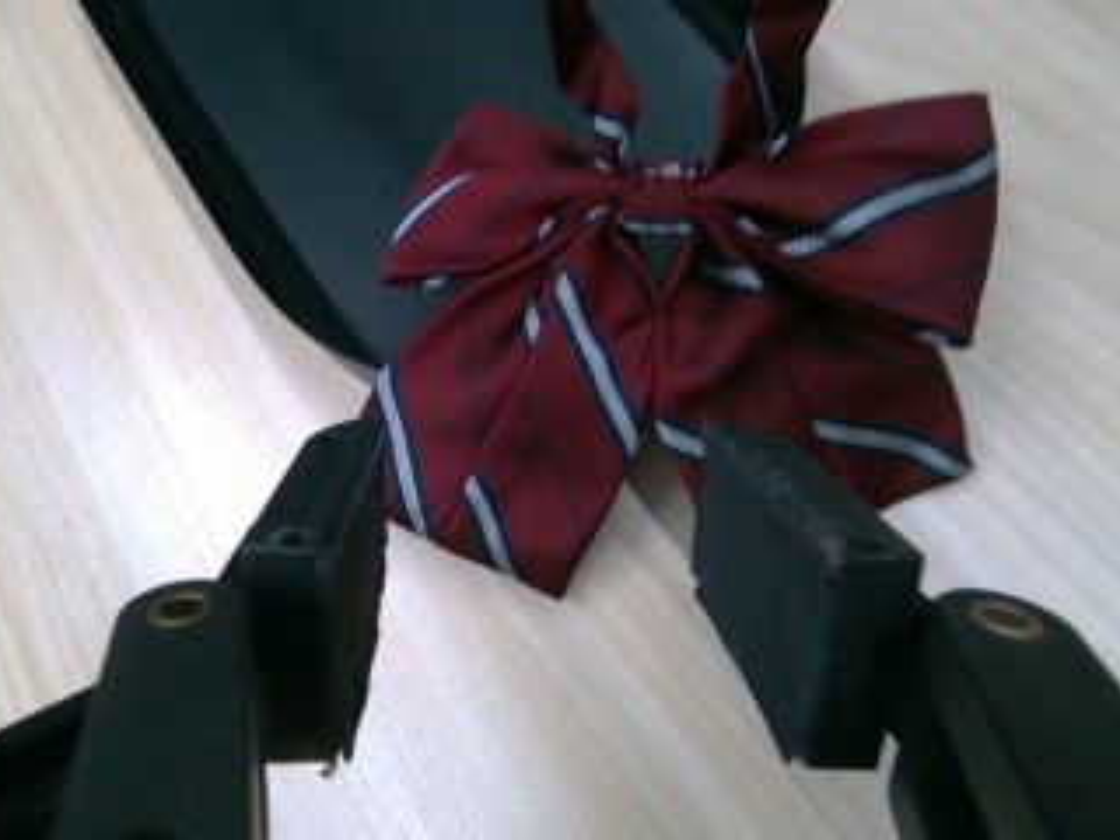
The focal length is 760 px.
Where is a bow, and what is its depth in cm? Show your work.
Location: (579, 355)
Endpoints: (456, 297), (978, 297)
Apparent span = 978 − 456 = 522 px
Physical span ≈ 10.5 cm
Depth = focal length × physical span / apparent span = 760 × 10.5 / 522 = 15.3 cm
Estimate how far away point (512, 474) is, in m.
0.174
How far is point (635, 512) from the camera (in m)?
0.189
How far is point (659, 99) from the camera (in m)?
0.216
